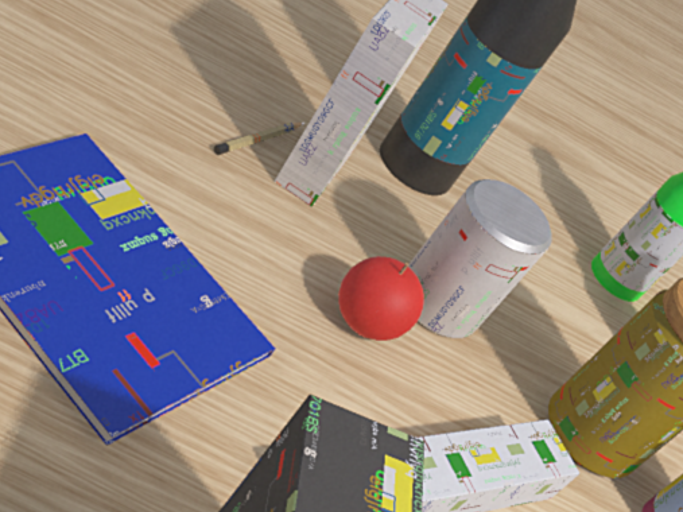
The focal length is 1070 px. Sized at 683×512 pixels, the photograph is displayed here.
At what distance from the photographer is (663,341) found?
73.8 centimetres

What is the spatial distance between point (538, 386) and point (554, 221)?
9.08 inches

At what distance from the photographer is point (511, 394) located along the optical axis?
0.83 metres

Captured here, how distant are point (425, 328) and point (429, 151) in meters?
0.17

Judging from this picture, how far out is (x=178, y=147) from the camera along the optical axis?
842 mm

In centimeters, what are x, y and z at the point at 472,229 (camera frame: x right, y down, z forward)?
(9.4, -1.9, 77.7)

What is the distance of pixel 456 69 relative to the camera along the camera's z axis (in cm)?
88.9

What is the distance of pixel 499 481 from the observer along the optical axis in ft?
2.32

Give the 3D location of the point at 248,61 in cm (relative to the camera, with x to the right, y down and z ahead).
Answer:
(-8.5, -17.7, 97.2)

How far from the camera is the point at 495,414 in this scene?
80.7cm

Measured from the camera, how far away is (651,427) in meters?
0.77

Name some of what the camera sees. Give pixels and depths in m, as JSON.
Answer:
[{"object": "book", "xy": [92, 280], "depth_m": 0.691}, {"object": "pencil", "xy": [255, 138], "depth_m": 0.884}, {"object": "jar", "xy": [655, 376], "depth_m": 0.746}]

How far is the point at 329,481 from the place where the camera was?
476mm

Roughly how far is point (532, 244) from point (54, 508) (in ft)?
1.26
